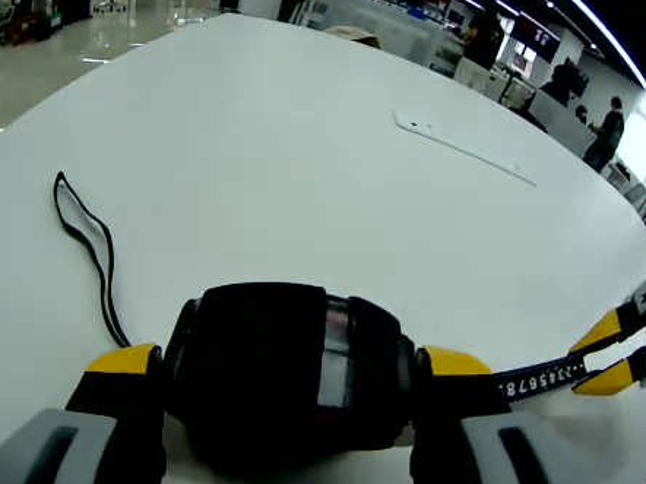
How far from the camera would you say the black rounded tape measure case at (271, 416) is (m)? 0.07 m
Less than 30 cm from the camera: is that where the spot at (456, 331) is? Yep
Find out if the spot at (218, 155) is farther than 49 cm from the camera Nope
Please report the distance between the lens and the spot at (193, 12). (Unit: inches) 131 in
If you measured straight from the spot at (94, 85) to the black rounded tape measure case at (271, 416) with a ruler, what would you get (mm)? 406 mm
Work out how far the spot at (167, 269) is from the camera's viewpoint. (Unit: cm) 16 cm
